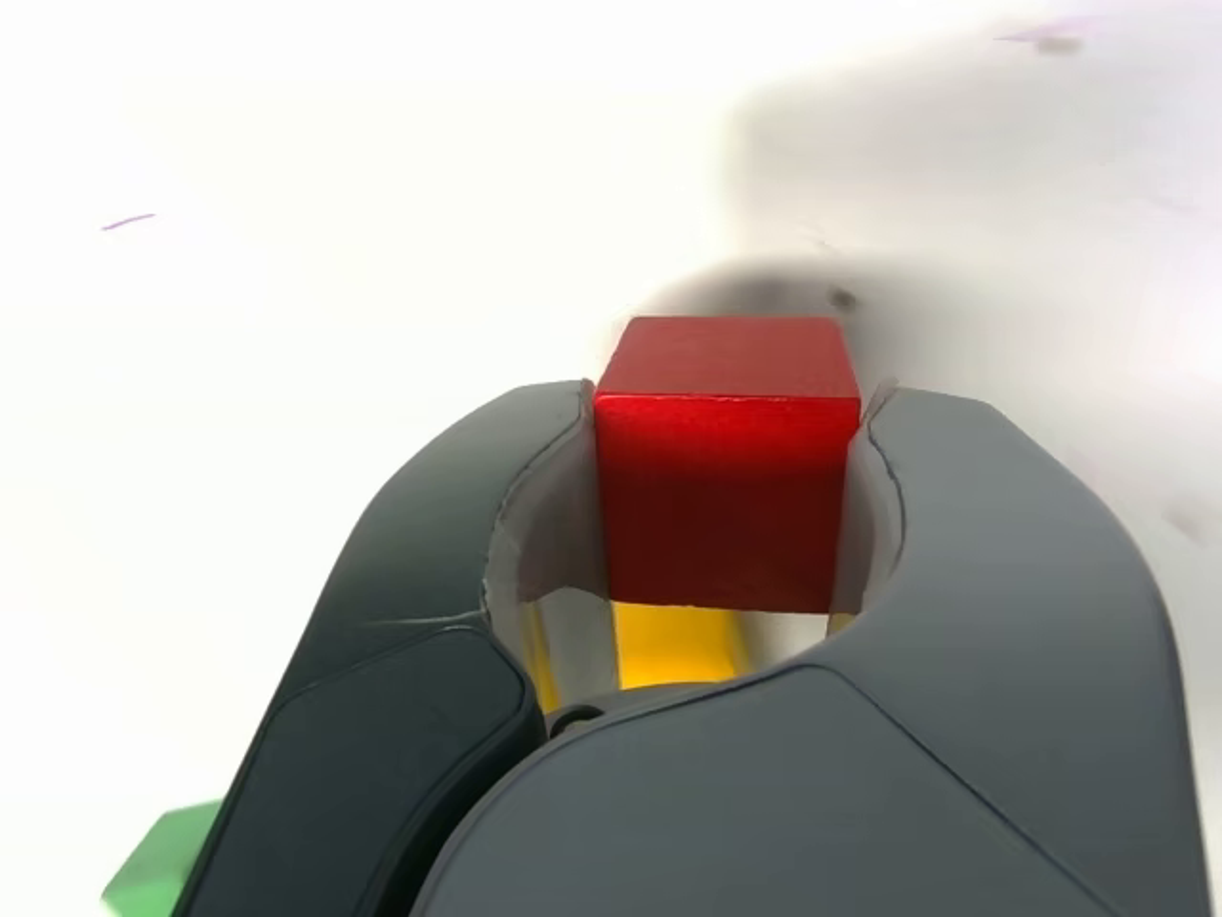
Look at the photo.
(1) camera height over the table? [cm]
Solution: 22.0
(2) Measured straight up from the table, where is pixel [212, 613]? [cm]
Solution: 0.0
